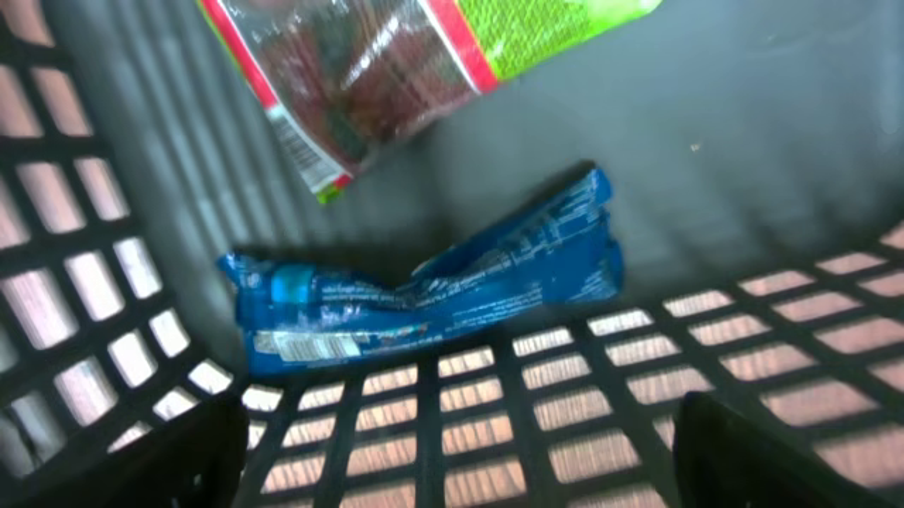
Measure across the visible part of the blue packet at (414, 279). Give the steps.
Real span ≈ 17.0 cm
Edge pixels: (238, 320), (609, 234)
Apparent span = √((609 − 238)² + (320 − 234)²) = 381 px
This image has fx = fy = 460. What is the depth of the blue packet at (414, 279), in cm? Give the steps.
Depth = focal length × real span ÷ apparent span = 460 × 17.0 ÷ 381 = 20.5 cm
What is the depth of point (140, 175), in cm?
20.3
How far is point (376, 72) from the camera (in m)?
0.169
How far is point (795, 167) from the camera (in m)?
0.215
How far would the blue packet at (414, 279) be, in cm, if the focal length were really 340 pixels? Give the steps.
Depth = focal length × real span ÷ apparent span = 340 × 17.0 ÷ 381 = 15.2 cm
